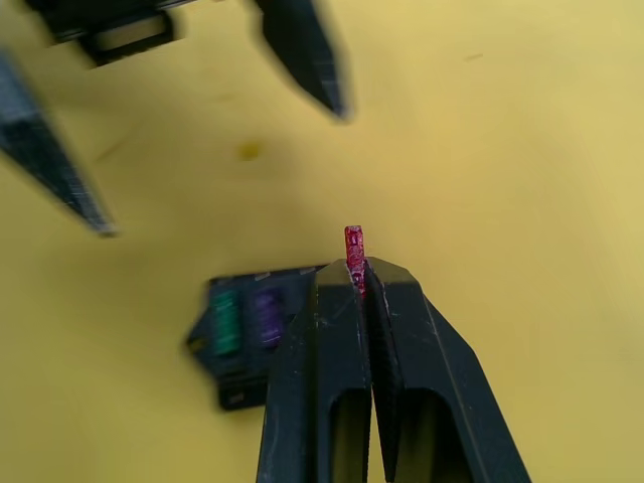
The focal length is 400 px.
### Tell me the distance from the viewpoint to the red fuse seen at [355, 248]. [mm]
95 millimetres

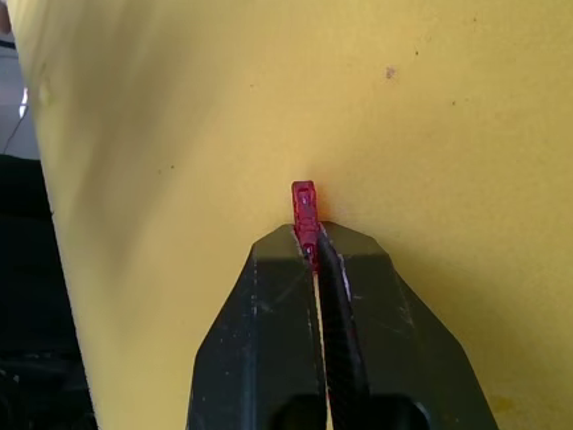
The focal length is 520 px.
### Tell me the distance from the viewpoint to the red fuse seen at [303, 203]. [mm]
104 millimetres

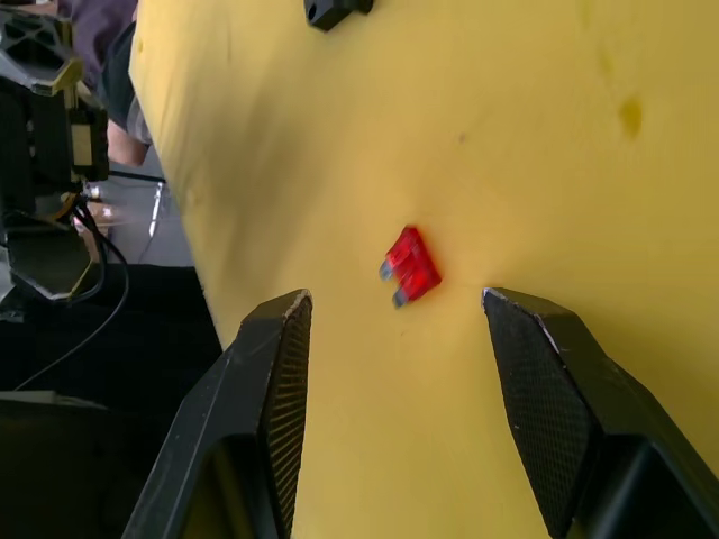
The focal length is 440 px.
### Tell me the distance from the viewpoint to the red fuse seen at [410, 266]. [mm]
124 millimetres

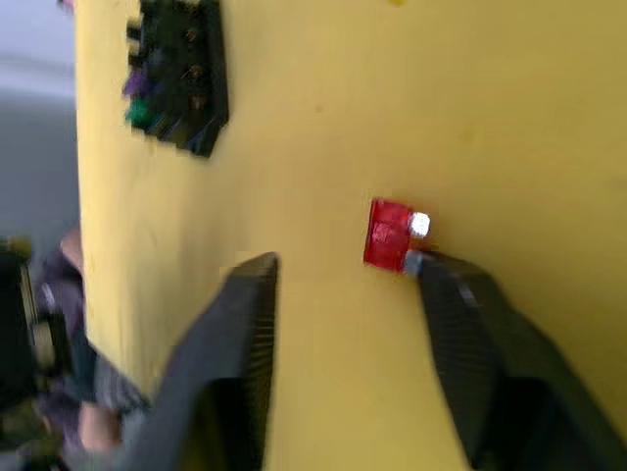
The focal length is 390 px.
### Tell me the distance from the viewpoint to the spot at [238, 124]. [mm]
164 millimetres

